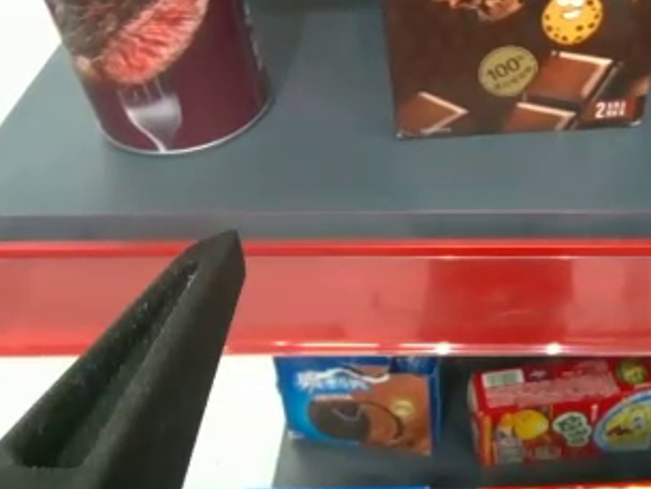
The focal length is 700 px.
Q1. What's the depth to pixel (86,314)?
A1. 25.8 cm

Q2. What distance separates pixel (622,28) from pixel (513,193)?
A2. 6.0 cm

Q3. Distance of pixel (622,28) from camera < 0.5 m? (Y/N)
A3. Y

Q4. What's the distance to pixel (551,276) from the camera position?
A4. 20.7 cm

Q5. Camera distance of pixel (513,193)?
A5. 21.6 cm

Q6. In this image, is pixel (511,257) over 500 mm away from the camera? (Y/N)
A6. N

